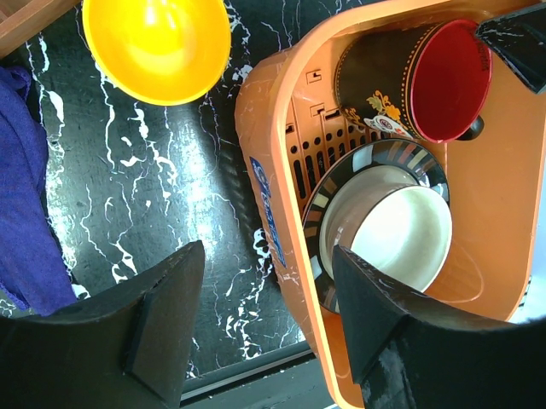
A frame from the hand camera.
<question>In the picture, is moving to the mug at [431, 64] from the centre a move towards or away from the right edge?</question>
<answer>towards</answer>
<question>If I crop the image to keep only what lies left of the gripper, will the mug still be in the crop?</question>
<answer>no</answer>
